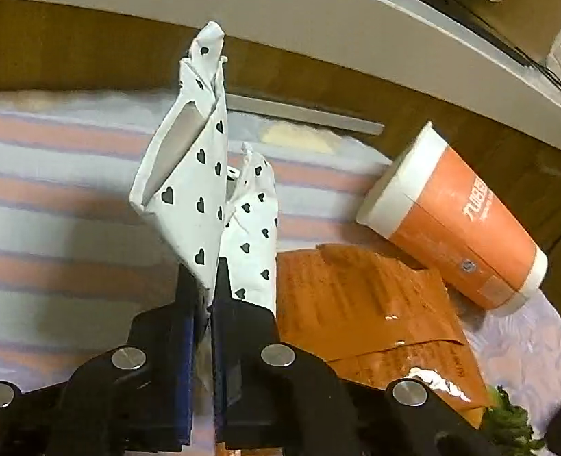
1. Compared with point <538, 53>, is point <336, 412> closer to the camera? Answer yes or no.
yes
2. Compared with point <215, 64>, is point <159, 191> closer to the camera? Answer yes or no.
yes
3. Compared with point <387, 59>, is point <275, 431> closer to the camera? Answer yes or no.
yes
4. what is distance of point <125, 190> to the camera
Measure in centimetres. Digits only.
17.1
